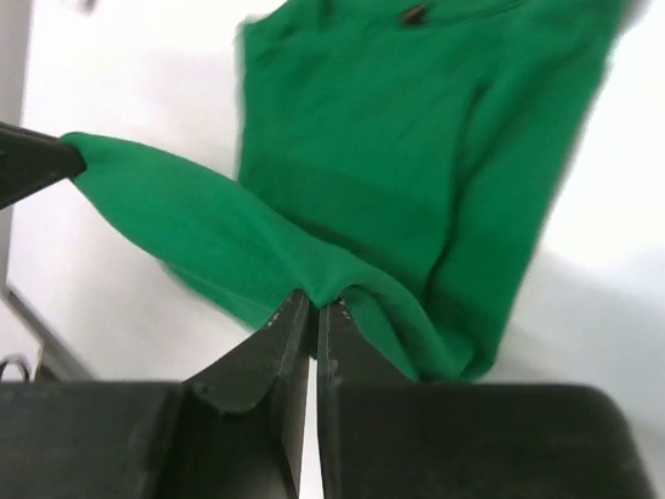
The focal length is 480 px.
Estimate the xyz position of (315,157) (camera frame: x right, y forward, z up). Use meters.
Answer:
(-0.011, 0.320, 0.062)

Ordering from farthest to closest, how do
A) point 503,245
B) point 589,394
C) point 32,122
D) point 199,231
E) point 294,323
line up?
point 32,122, point 503,245, point 199,231, point 294,323, point 589,394

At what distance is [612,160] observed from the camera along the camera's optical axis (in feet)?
0.70

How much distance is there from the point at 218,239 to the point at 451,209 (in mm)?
130

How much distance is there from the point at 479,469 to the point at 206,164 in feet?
1.29

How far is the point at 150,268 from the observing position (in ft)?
1.50

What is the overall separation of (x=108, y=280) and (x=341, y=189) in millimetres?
325

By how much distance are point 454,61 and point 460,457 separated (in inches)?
10.27

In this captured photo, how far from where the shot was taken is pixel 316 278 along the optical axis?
5.94 inches

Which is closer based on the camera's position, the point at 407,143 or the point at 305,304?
the point at 305,304

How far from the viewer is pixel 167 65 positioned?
1.383 feet

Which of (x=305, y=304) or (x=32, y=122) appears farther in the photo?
(x=32, y=122)

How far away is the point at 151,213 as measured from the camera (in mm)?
227

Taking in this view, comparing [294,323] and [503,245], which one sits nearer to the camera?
[294,323]

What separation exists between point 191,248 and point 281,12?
204mm

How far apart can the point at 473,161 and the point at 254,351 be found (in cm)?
19.3

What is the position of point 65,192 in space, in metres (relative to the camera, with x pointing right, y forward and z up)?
(-0.318, 0.564, 0.067)

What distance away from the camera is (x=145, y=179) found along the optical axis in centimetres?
23.5

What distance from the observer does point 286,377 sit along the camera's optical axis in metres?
0.09

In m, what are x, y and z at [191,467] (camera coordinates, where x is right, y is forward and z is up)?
(-0.013, 0.043, -0.020)

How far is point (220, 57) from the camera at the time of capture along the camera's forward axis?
14.85 inches

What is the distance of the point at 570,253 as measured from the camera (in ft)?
0.74

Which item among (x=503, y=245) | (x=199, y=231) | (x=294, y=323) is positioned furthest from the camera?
(x=503, y=245)
